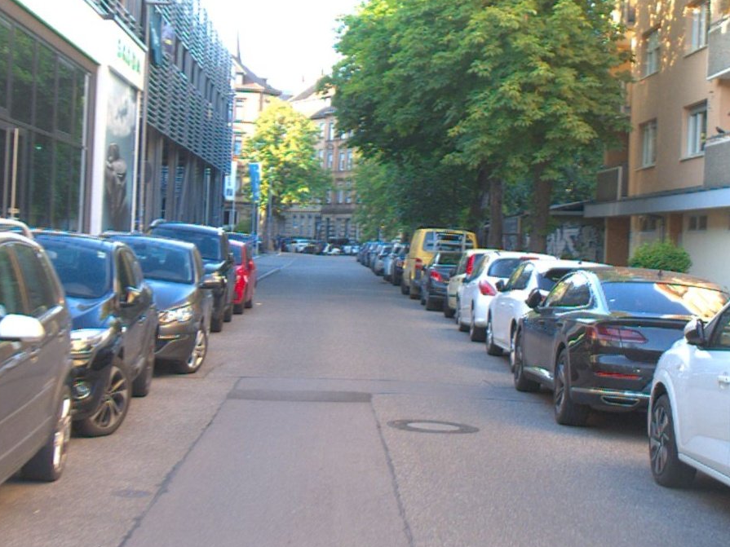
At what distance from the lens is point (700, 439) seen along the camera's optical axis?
341 inches

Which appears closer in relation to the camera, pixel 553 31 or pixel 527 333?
pixel 527 333

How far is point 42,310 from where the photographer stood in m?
7.60

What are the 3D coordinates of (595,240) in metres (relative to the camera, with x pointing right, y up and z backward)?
(8.39, 1.17, -48.86)

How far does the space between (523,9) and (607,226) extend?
17.0 m

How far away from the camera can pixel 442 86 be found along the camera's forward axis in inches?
1414

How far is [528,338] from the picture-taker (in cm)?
1495

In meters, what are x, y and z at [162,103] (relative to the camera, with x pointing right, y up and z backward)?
(-6.32, 5.07, -40.64)

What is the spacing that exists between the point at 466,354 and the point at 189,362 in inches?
227

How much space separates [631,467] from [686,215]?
92.7 feet

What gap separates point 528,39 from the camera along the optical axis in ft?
103

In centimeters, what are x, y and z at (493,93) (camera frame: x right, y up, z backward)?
(312, 420, -3237)

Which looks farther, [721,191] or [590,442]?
[721,191]

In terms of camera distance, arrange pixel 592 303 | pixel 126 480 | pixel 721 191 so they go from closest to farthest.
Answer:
pixel 126 480, pixel 592 303, pixel 721 191

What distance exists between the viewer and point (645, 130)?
42.9 metres

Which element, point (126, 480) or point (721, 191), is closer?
point (126, 480)

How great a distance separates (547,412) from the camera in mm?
13100

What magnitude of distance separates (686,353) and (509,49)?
2415 centimetres

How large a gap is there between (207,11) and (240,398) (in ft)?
130

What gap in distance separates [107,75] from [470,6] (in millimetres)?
9993

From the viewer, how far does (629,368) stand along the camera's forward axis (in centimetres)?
1124

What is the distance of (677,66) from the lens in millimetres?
38305

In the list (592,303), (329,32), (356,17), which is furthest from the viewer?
(329,32)
